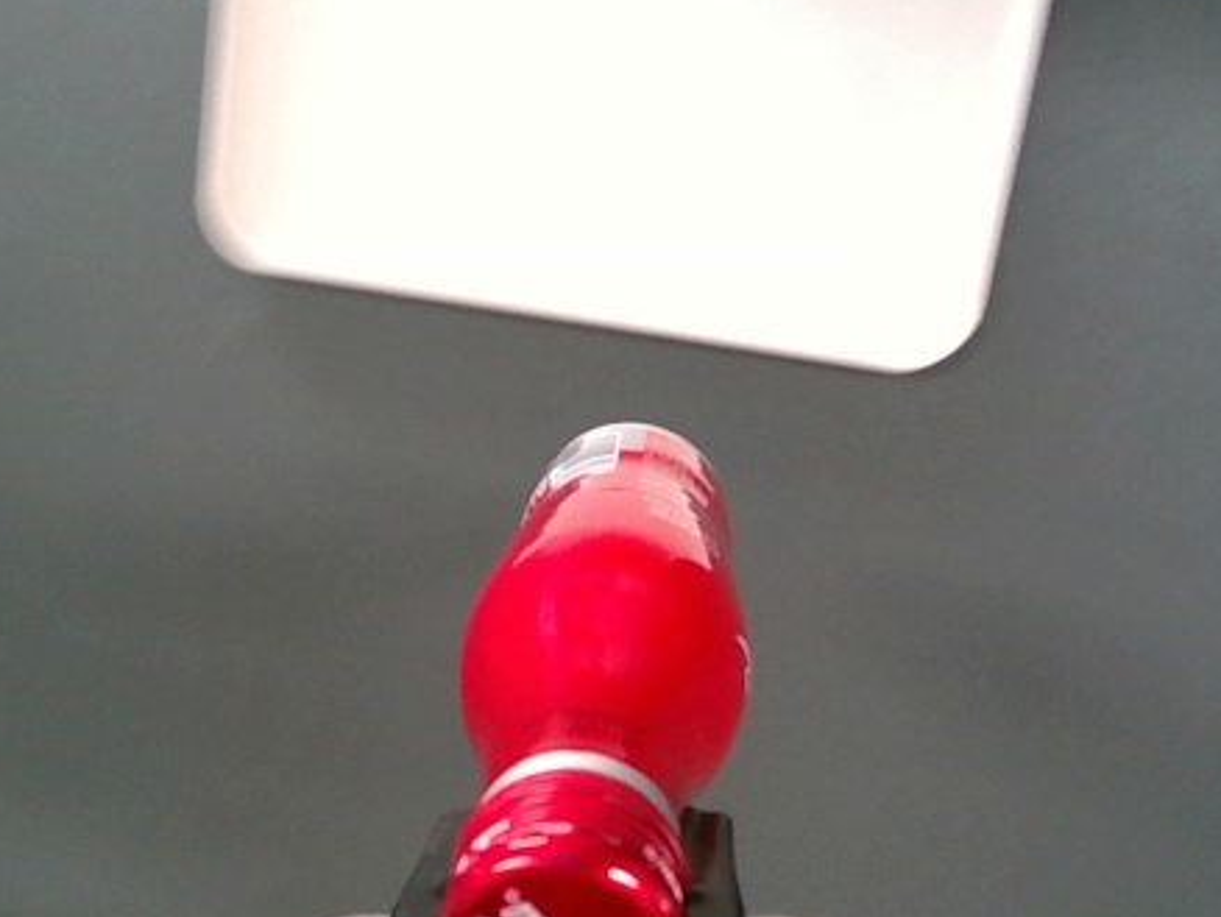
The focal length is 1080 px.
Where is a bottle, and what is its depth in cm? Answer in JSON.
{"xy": [603, 642], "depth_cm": 17.0}
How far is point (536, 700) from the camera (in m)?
0.166
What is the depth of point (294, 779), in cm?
59.2
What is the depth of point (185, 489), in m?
0.565
